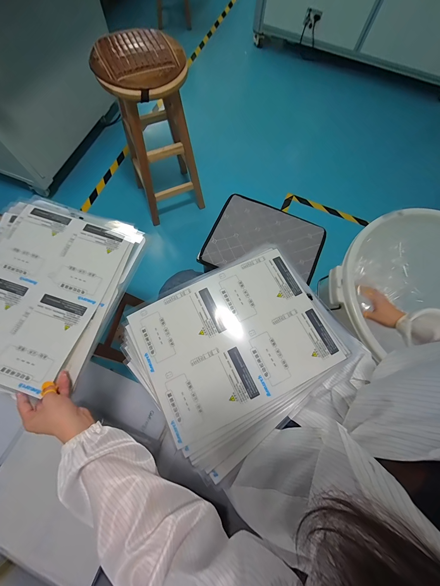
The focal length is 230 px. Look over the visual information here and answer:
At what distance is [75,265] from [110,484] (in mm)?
423

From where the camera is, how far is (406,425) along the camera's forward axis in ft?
0.756

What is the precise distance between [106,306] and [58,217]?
10.31 inches

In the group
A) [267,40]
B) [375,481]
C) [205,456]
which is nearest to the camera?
[375,481]

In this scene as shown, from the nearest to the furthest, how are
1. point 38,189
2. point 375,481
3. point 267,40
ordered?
point 375,481 → point 38,189 → point 267,40

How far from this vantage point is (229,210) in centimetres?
76.8

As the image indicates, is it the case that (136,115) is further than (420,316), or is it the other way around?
(136,115)

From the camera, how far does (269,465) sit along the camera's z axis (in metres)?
0.384

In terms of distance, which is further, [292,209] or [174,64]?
[292,209]

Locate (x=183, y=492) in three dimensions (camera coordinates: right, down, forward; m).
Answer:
(-0.057, 0.316, 0.373)

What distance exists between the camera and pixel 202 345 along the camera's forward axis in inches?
18.70

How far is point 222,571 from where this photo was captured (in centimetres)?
23.3

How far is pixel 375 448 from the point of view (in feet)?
0.791

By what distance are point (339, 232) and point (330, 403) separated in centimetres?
126.7

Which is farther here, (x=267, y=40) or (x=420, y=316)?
(x=267, y=40)

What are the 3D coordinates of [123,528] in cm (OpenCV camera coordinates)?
(-12.7, 31.0, 30.9)

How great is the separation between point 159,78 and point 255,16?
1.814m

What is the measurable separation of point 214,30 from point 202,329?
8.420 ft

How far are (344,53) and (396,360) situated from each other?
235.4 centimetres

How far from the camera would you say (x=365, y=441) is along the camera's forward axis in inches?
10.29

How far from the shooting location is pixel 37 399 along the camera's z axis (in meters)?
0.420

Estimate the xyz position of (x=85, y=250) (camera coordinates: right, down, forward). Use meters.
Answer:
(-0.310, -0.097, 0.539)

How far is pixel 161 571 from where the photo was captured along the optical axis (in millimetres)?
274
